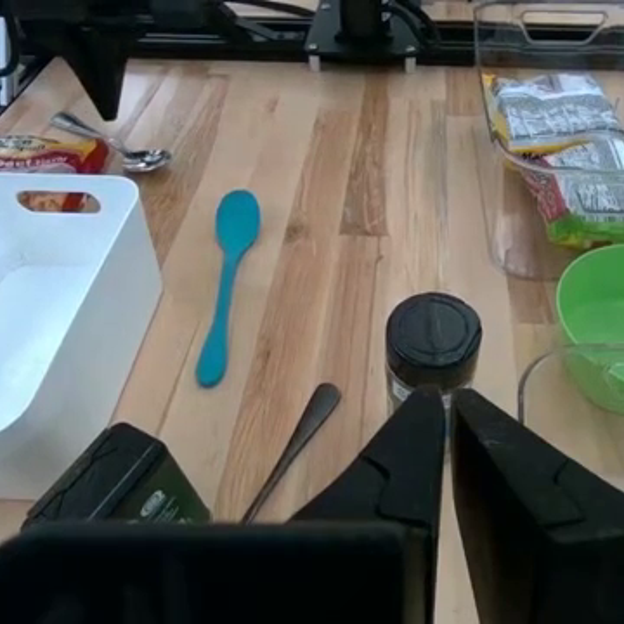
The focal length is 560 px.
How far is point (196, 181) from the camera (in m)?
0.501
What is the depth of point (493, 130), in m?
0.469
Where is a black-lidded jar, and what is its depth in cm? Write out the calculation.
Location: (435, 331)
Edges: (387, 352), (477, 352)
Size in the image = 477 - 387 = 90 px
Actual size ≈ 4.0 cm
Depth = focal length × actual size / size in the image = 560 × 4.0 / 90 = 24.9 cm
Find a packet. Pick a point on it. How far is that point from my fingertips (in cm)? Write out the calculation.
Where the fingertips would meet: pixel (449, 410), depth ≈ 10.9 cm
Packet: pixel (546, 110), depth ≈ 51.0 cm
Forward = object depth - fingertip depth = 51.0 - 10.9 = 40.1 cm
Right of the fingertips ≈ 12.8 cm
Down from the fingertips ≈ -20.6 cm
Total distance = √(forward² + right² + down²) = √(40.1² + 12.8² + (-20.6)²) = 46.9 cm
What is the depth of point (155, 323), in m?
0.395
